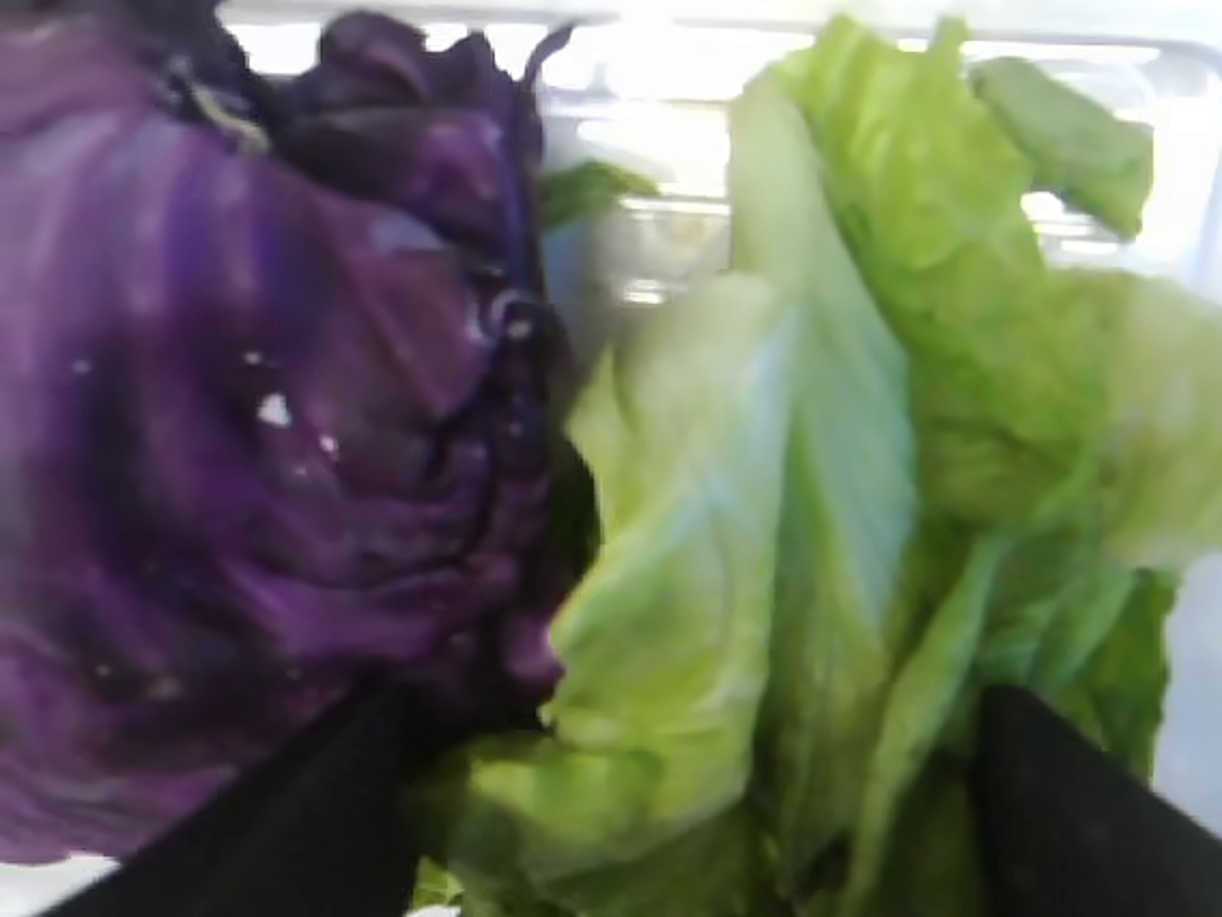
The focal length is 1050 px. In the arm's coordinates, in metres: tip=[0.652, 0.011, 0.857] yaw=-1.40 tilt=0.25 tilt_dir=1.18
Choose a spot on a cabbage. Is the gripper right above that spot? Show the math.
Cabbage: at (239, 425)
Going straight down, the gripper lands at: (692, 768)
Error right in the image ≈ -0.036 m
Error up in the image ≈ 0.042 m
Image right, in the arm's axes = (cos(yaw), sin(yaw)) = (cos(-1.40), sin(-1.40)) = (0.170, -0.985)
Image up, in the arm's axes = (-sin(yaw), cos(yaw)) = (0.985, 0.170)
Move = error right * image right + error up * image up = -0.036 * (0.170, -0.985) + 0.042 * (0.985, 0.170) = (0.035, 0.043) m
Target = tip + move = (0.652, 0.011) + (0.035, 0.043) = (0.687, 0.054) m
Length of the move = sqrt(0.035^2 + 0.043^2) = 0.055 m
Lined up (within 0.02 m)? 0.055 >= 0.02, so no
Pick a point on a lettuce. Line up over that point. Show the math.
Lettuce: at (861, 552)
Going straight down, the gripper lands at: (692, 768)
Error right in the image ≈ 0.018 m
Error up in the image ≈ 0.030 m
Image right, in the arm's axes = (cos(yaw), sin(yaw)) = (cos(-1.40), sin(-1.40)) = (0.170, -0.985)
Image up, in the arm's axes = (-sin(yaw), cos(yaw)) = (0.985, 0.170)
Move = error right * image right + error up * image up = 0.018 * (0.170, -0.985) + 0.030 * (0.985, 0.170) = (0.033, -0.013) m
Target = tip + move = (0.652, 0.011) + (0.033, -0.013) = (0.685, -0.002) m
Length of the move = sqrt(0.033^2 + (-0.013)^2) = 0.035 m
Lined up to begin with (within 0.02 m)? 0.035 >= 0.02, so no
